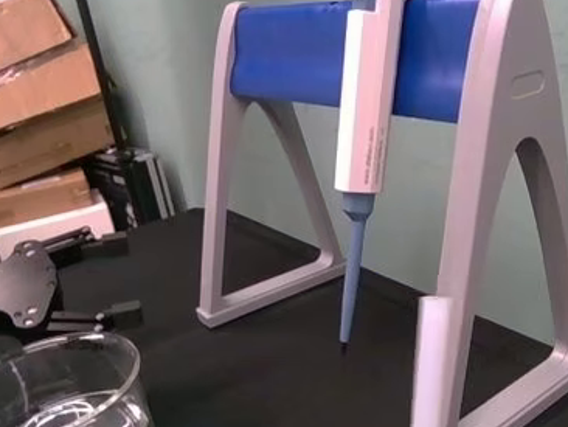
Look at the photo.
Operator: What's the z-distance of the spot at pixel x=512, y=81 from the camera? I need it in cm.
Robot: 30.2
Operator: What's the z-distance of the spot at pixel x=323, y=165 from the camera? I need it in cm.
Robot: 113.3
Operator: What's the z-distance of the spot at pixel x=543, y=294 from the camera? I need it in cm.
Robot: 77.6
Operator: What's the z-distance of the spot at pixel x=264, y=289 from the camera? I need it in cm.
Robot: 59.5
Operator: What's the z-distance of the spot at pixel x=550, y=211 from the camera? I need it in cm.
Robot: 35.6
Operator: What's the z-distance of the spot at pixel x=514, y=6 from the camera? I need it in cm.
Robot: 29.0
